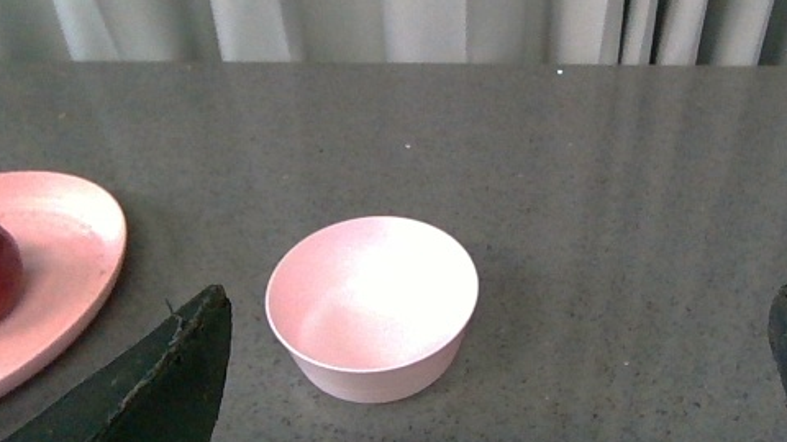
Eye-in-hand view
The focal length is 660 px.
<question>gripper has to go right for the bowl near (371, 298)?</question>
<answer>no</answer>
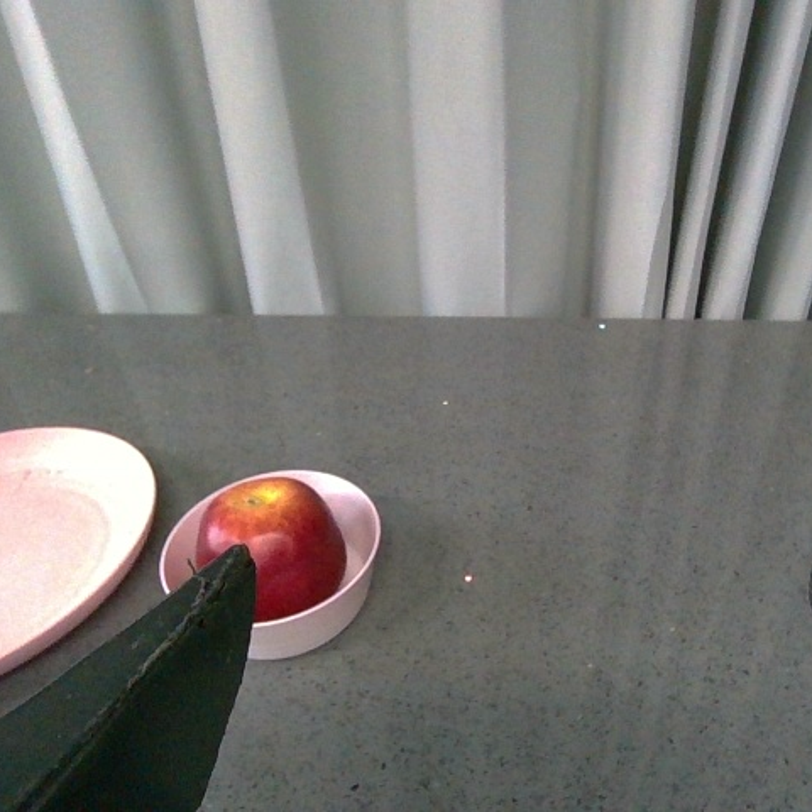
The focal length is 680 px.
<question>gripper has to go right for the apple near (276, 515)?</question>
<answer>no</answer>
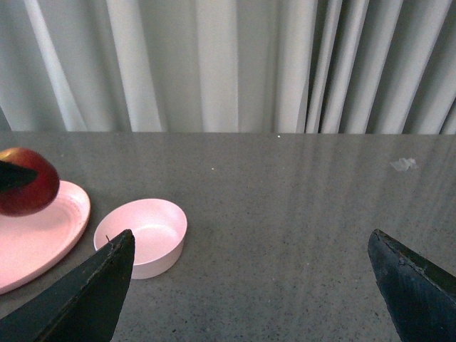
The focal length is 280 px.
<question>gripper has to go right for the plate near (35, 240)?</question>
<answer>no</answer>
